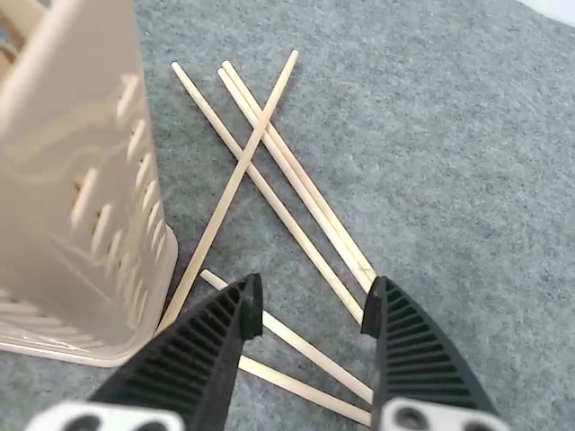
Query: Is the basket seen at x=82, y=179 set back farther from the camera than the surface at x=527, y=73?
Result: no
